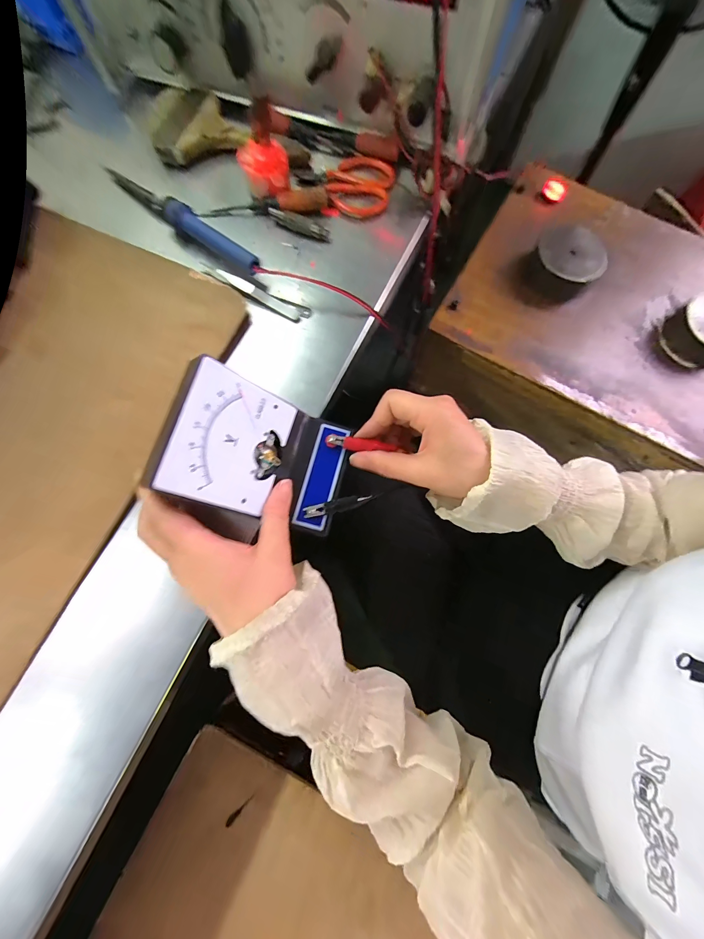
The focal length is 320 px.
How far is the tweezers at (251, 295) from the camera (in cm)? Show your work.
Edges: (202, 272), (307, 318)
True size parallel to the image plane: about 11.4 cm
Size in the image = sqrt((307 - 202)^2 + (318 - 272)^2) = 115 px
Depth = focal length * true size / size in the image = 320 * 11.4 / 115 = 31.7 cm
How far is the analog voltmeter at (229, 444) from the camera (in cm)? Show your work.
Edges: (162, 426), (329, 517)
True size parallel to the image plane: about 14.3 cm
Size in the image = sqrt((329 - 162)^2 + (517 - 426)^2) = 190 px
Depth = focal length * true size / size in the image = 320 * 14.3 / 190 = 24.1 cm
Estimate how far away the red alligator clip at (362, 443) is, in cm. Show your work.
Edges: (325, 441), (399, 449)
True size parallel to the image plane: about 6.4 cm
Size in the image = sqrt((399 - 325)^2 + (449 - 441)^2) = 74 px
Depth = focal length * true size / size in the image = 320 * 6.4 / 74 = 27.7 cm
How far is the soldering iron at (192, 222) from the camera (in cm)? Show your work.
Edges: (107, 168), (252, 276)
True size parallel to the image plane: about 18.7 cm
Size in the image = sqrt((252 - 107)^2 + (276 - 168)^2) = 181 px
Depth = focal length * true size / size in the image = 320 * 18.7 / 181 = 33.1 cm
